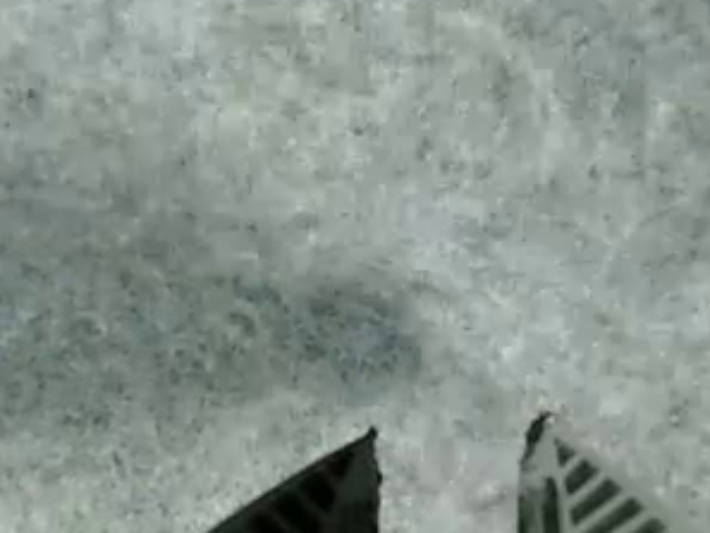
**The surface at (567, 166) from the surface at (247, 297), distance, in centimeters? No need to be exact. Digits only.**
5

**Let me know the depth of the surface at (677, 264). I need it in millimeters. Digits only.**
137

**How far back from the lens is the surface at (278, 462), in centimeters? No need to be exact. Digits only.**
15

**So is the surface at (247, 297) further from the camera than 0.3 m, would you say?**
no

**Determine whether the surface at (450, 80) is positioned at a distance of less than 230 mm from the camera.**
yes

